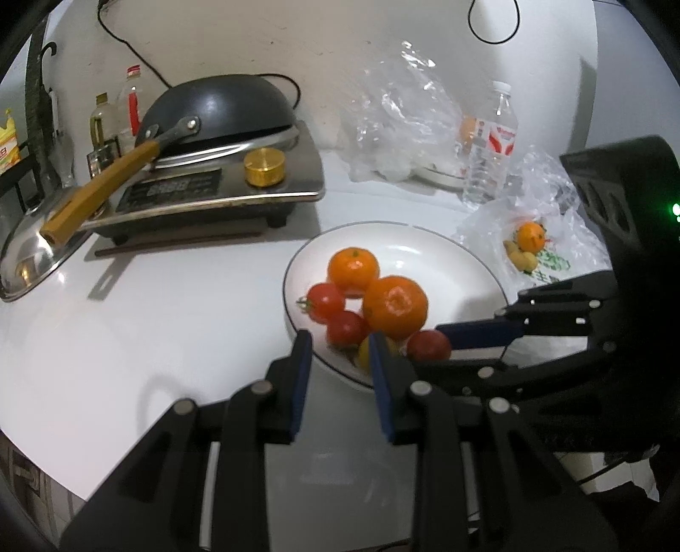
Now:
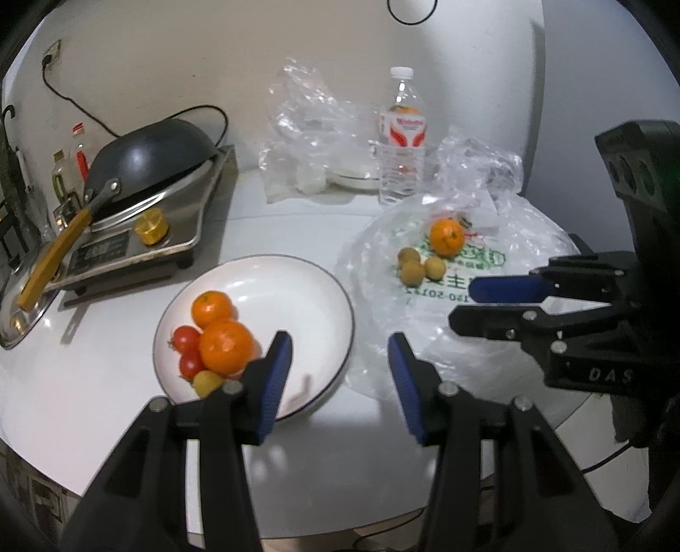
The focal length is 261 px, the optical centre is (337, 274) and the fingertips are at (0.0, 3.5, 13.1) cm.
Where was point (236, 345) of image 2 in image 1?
[412, 305]
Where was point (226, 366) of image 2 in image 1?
[400, 329]
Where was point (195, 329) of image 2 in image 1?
[335, 289]
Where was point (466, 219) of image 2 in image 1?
[543, 226]
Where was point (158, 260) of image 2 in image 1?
[260, 209]
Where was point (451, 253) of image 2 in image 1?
[535, 252]
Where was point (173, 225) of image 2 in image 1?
[290, 172]
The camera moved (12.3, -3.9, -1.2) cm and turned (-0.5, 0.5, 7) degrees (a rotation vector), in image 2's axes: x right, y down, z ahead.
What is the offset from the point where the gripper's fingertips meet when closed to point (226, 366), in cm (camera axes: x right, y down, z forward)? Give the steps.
Same point in image 1: (400, 329)
Lens distortion: too large to triangulate
Estimated depth ≈ 16.6 cm
Right of the camera ≈ -8.0 cm
Down from the camera ≈ 6.6 cm
Offset = (right, down, depth) - fingertips = (-8.0, 6.6, 16.6) - (0.0, 3.5, 13.1) = (-8.0, 3.1, 3.5) cm
Between the fingers? no
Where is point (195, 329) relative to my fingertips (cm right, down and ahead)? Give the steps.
Same point in image 1: (335, 289)
Lens distortion: too large to triangulate
Estimated depth ≈ 20.0 cm
Right of the camera ≈ -12.5 cm
Down from the camera ≈ 4.8 cm
Offset = (right, down, depth) - fingertips = (-12.5, 4.8, 20.0) - (0.0, 3.5, 13.1) = (-12.5, 1.3, 6.9) cm
Between the fingers? no
